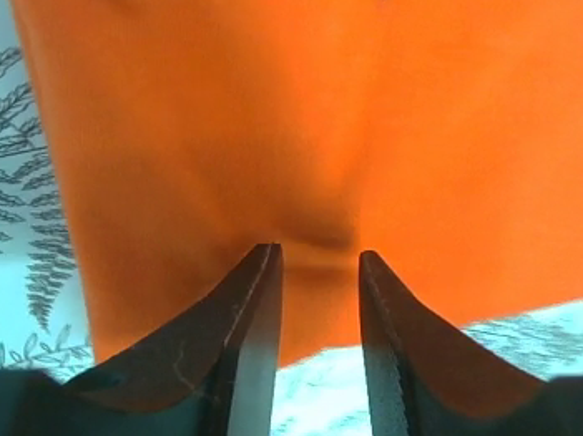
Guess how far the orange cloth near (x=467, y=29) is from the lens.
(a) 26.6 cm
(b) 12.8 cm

b

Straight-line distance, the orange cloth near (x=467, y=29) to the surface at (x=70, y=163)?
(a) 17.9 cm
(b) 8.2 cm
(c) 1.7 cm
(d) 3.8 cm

b

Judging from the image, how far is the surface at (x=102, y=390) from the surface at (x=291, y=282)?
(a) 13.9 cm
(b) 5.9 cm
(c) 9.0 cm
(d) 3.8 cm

c

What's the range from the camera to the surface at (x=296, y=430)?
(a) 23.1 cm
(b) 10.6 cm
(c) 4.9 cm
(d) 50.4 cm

a

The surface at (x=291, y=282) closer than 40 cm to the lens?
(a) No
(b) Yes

b

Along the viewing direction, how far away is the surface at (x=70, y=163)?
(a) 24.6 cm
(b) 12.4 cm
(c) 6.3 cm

b

